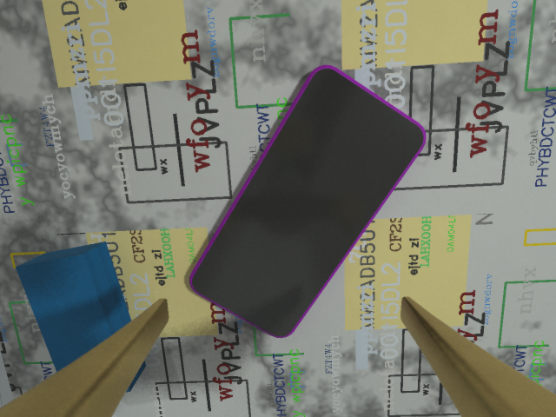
The fingertips lie closer to one of the phone and the block: the phone.
The fingertips lie closer to one of point (61, 189) and point (21, 109): point (61, 189).
Point (122, 407) lies ahead of the gripper tips, along the gripper axis, by 6.1 centimetres.
The lateral move that lines the hand up with point (122, 407) is 10.7 centimetres to the left.
